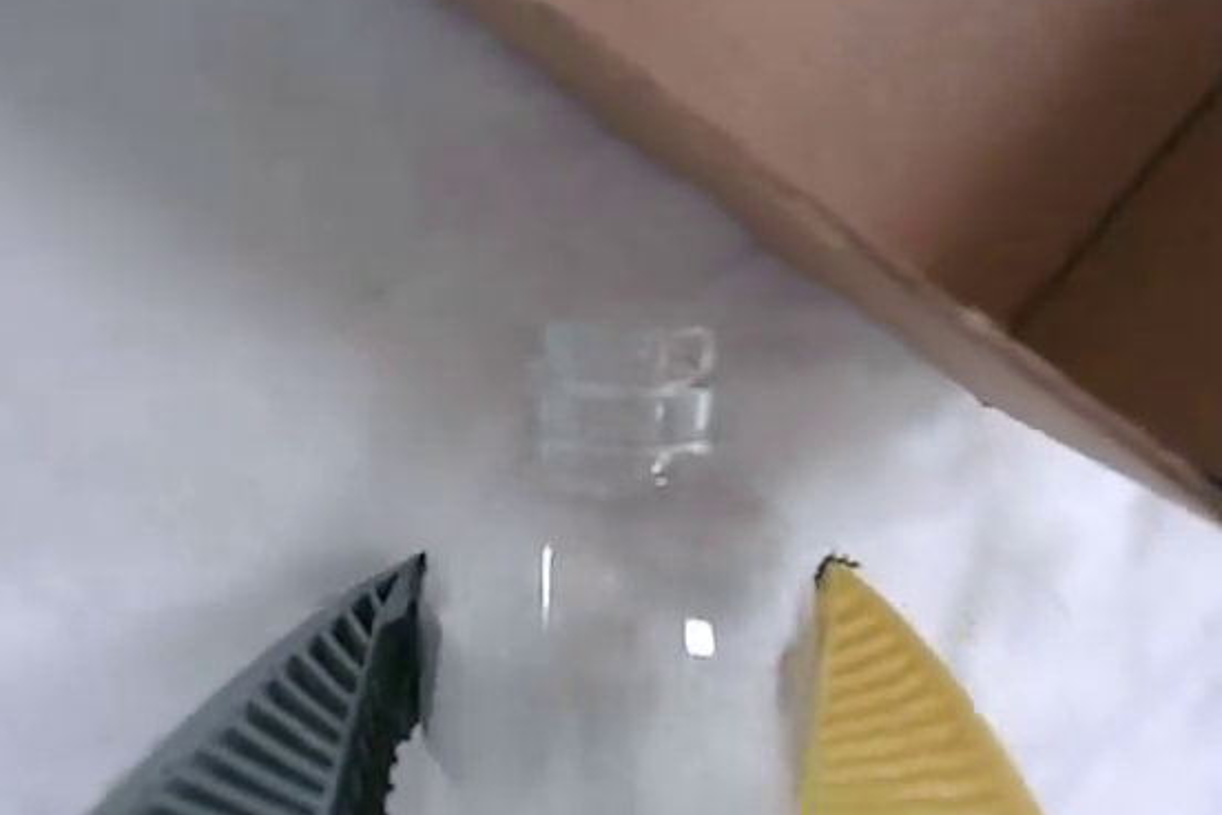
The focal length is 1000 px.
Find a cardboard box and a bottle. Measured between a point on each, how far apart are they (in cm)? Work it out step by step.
Cardboard box: at (948, 102), depth ≈ 11.7 cm
Bottle: at (605, 683), depth ≈ 10.5 cm
Difference across the image ≈ 7.7 cm
Depth difference = 11.7 - 10.5 = 1.2 cm
Total distance = √(difference across the image² + depth difference²) = √(7.7² + 1.2²) = 7.8 cm
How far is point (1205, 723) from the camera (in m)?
0.145
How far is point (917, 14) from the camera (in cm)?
11.4
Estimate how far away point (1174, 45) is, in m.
0.116
